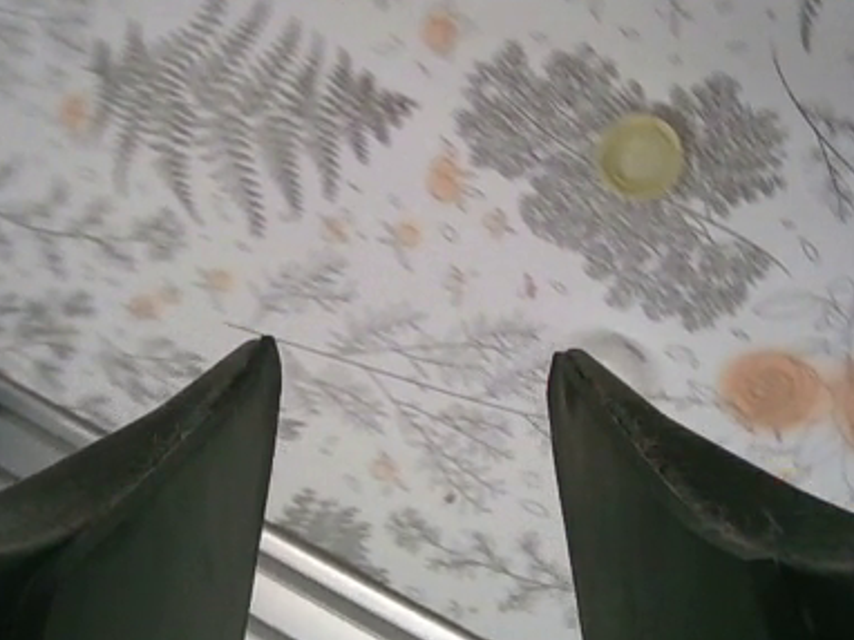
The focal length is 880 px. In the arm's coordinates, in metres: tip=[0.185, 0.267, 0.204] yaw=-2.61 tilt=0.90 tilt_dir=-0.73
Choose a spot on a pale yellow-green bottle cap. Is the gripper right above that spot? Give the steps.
Pale yellow-green bottle cap: at (642, 153)
Spot straight below the gripper: (602, 291)
Offset right in the picture: about 0.015 m
Offset up in the picture: about 0.051 m
Picture right, in the arm's axes = (cos(yaw), sin(yaw)) = (cos(-2.61), sin(-2.61)) = (-0.862, -0.507)
Picture up, in the arm's axes = (-sin(yaw), cos(yaw)) = (0.507, -0.862)
Move = offset right * picture right + offset up * picture up = 0.015 * (-0.862, -0.507) + 0.051 * (0.507, -0.862) = (0.013, -0.052) m
Target = tip + move = (0.185, 0.267) + (0.013, -0.052) = (0.198, 0.215) m
Distance to move = sqrt(0.013^2 + (-0.052)^2) = 0.054 m
Lined up (within 0.02 m)? 0.054 >= 0.02, so no
